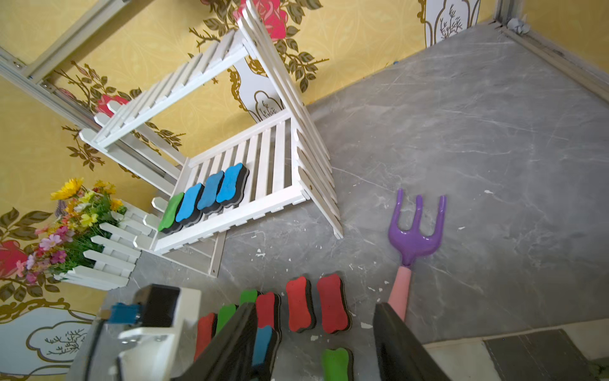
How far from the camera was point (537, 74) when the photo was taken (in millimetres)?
392

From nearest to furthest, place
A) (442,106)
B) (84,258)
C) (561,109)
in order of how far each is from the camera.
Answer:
(561,109) → (442,106) → (84,258)

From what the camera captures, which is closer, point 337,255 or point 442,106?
point 337,255

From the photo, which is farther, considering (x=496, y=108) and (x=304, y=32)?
(x=304, y=32)

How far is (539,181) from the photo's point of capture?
0.299 metres

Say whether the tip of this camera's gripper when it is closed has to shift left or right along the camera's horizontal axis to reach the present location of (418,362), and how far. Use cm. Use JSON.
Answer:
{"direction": "right", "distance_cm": 3.1}

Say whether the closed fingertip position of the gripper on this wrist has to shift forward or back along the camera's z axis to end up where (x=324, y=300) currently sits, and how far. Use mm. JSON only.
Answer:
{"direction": "forward", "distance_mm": 220}

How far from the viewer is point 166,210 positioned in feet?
1.229

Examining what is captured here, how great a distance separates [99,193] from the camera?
57.7cm

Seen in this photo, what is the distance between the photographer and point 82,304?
0.585 meters

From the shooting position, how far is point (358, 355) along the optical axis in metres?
0.280

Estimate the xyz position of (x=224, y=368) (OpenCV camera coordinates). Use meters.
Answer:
(-0.026, 0.050, 0.065)

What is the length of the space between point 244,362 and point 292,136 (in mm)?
269

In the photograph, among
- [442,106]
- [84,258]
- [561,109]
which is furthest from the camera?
[84,258]

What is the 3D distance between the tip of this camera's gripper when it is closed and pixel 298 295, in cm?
25.8

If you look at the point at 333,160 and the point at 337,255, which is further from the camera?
the point at 333,160

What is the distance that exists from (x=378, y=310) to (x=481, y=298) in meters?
0.258

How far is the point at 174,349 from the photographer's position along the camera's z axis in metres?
0.167

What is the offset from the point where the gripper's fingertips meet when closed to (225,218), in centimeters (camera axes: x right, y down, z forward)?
(-12.4, -1.5, 21.4)

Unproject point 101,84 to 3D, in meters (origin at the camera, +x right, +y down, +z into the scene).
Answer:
(-0.623, -0.299, 0.636)

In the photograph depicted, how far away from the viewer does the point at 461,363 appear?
234 mm

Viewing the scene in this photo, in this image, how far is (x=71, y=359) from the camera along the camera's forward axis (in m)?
0.540

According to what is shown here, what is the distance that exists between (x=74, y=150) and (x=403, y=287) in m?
0.940

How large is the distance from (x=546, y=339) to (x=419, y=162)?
0.864 feet

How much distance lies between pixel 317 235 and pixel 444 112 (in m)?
0.340

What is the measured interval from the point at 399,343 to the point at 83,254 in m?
0.750

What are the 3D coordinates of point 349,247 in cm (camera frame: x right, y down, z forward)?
(6.6, 8.8, 36.2)
